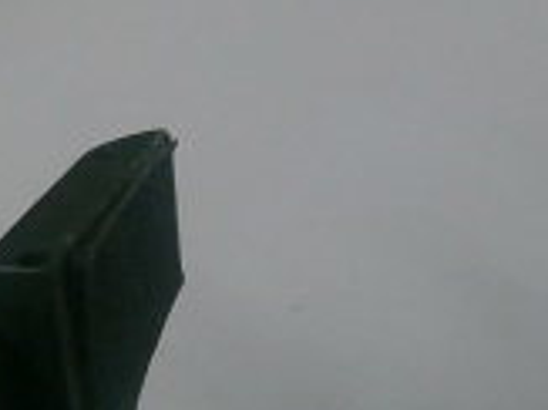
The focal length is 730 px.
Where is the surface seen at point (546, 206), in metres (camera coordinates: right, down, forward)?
(0.073, 0.001, 0.190)

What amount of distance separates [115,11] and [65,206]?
23.8 centimetres

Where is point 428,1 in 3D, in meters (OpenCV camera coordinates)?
(0.061, -0.080, 0.279)

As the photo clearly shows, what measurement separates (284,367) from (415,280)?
0.127 feet

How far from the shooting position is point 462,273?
178 mm

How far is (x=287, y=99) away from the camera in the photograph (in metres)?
0.24

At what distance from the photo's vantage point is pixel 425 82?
239mm

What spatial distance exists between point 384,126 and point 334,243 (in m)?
0.05

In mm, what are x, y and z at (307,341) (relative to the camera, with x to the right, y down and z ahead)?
(8, 31, 170)

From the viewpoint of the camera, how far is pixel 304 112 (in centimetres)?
23.6

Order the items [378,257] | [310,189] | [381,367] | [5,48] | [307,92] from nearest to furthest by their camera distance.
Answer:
1. [381,367]
2. [378,257]
3. [310,189]
4. [307,92]
5. [5,48]

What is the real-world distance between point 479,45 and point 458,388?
13.9 centimetres

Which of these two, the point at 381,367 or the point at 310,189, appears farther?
the point at 310,189

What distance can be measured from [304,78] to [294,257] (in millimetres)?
83

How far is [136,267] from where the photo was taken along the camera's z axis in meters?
0.09

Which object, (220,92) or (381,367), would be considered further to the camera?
(220,92)

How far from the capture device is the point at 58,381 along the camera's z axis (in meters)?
0.07

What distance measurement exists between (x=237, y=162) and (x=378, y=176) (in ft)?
0.14

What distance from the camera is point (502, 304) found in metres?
0.17

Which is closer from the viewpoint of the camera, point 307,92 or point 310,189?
point 310,189

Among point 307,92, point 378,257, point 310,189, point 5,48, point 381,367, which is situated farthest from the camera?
point 5,48

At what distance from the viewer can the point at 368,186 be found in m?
0.21

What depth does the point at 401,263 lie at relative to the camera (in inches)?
7.20
